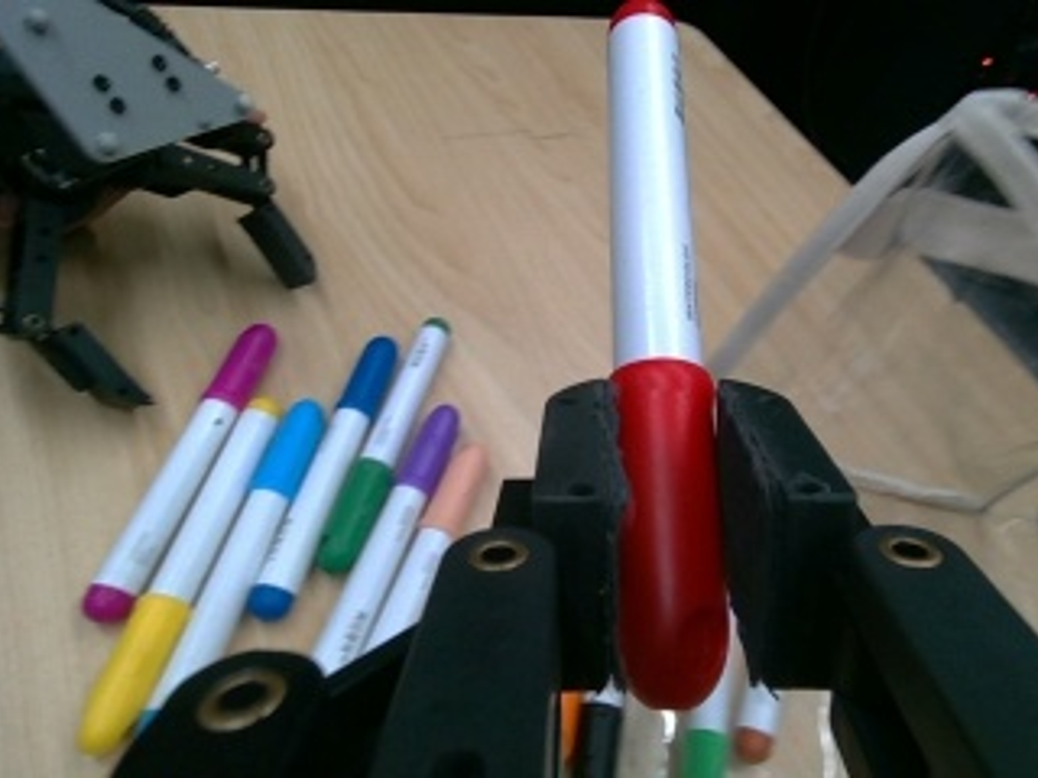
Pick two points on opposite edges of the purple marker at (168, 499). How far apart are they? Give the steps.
Real span ≈ 13.0 cm
Opposite edges: (96, 621), (270, 329)
Span in pixels = √((270 - 96)² + (621 - 329)²) = 340 px
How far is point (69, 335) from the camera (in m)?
0.26
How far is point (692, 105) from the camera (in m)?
0.58
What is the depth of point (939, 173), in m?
0.21
